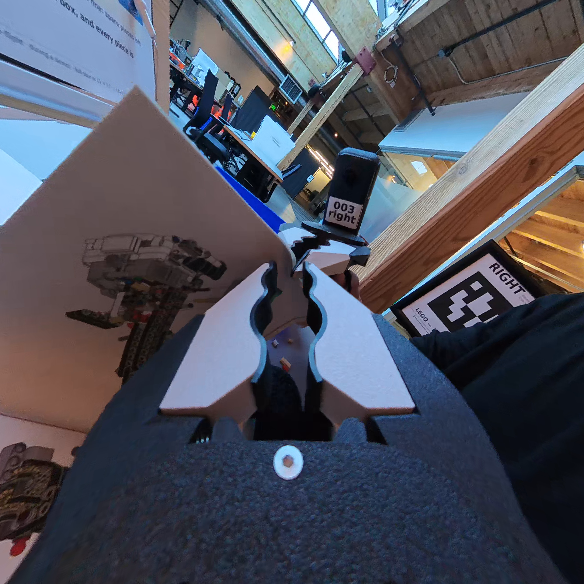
**The surface at (473, 101) is further than the surface at (509, 471) by how much?
A: 5231 mm
B: 3026 mm**
B

**How far away from the viewer does the surface at (577, 307) sit?
A: 789 mm
B: 532 mm
C: 1171 mm
D: 359 mm**
D

**Note to self: check how much farther the surface at (506, 65) is from the camera than the surface at (527, 307).
A: 3735 mm
B: 2541 mm**
B

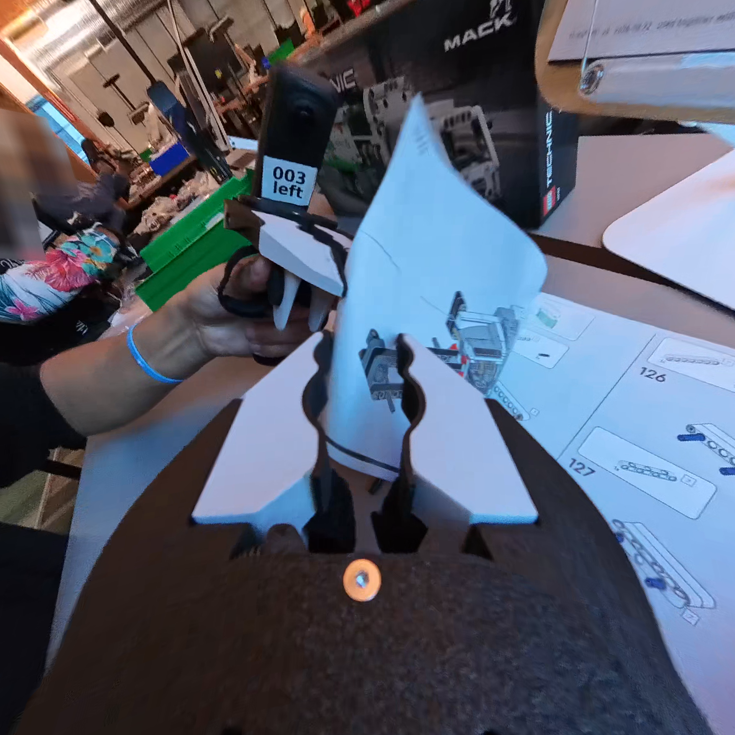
**How far away from the viewer does the surface at (538, 268) sit?
A: 316 mm
B: 172 mm
C: 94 mm**
B

**Note to self: check how much farther the surface at (563, 220) is from the camera than the surface at (492, 39).
A: 177 mm
B: 82 mm**
B

